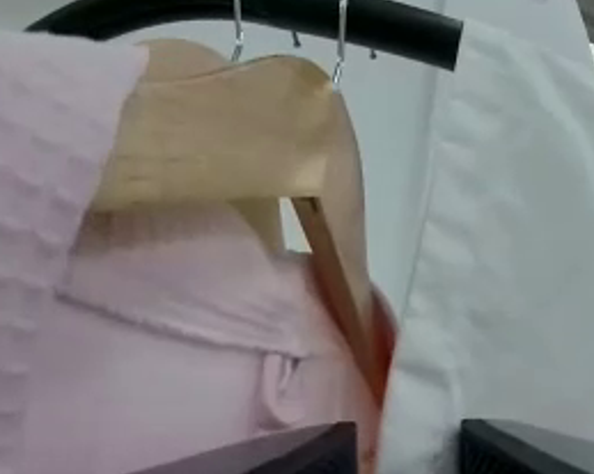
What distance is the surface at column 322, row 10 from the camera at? 14.7 cm.
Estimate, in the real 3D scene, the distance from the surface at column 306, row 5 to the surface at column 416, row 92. 61.4 cm.
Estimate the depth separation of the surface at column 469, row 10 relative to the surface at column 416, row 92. 12.2 cm.
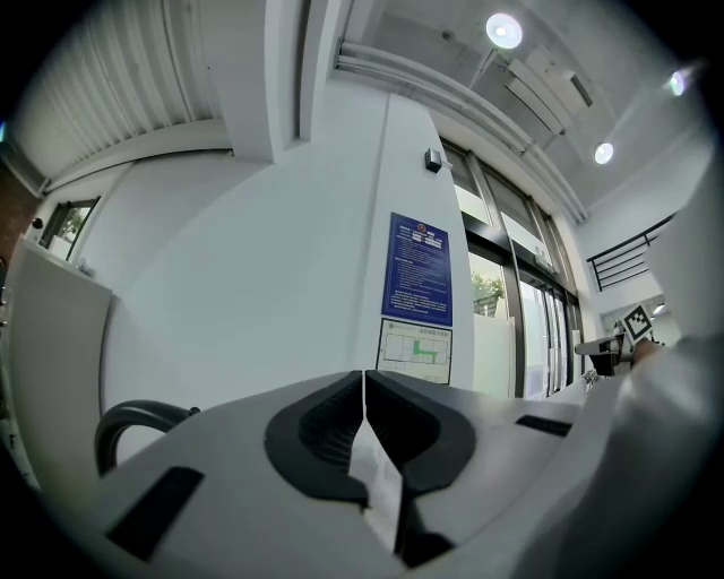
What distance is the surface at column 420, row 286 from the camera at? 62.6 cm.
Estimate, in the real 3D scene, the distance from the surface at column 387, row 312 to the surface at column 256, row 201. 67.3 cm.
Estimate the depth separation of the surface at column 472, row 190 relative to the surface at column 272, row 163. 114.3 cm.
